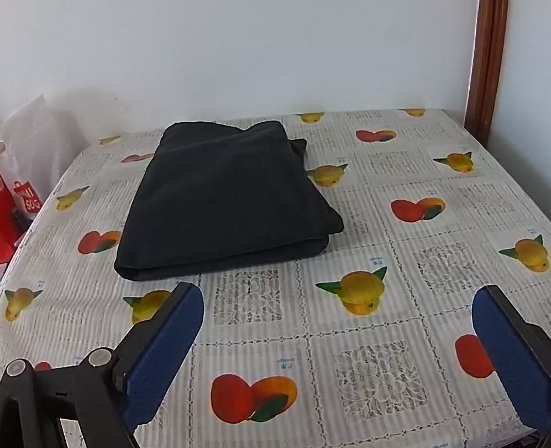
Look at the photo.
What's the camera's distance to the spot at (476,257)? In cm, please.
Answer:
38.6 cm.
What's the camera's distance to the spot at (124,355)? In cm, please.
Answer:
7.8 cm.
What's the camera's distance to the spot at (487,38)? In cm, please.
Answer:
59.0 cm.
What's the camera's distance to the spot at (414,373)? In cm, please.
Answer:
29.1 cm.
